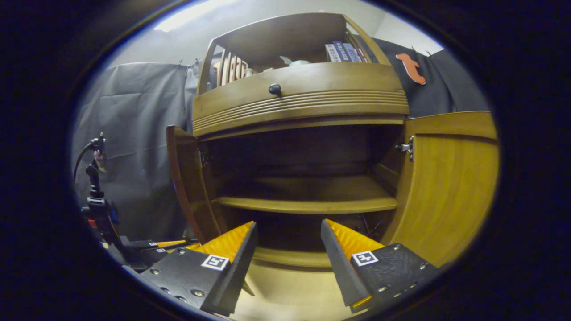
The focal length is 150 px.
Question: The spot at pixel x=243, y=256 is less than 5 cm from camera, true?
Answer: No.

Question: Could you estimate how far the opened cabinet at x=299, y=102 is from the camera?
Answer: 28.9 cm.

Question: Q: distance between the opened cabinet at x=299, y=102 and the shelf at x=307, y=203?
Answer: 28.6 cm.

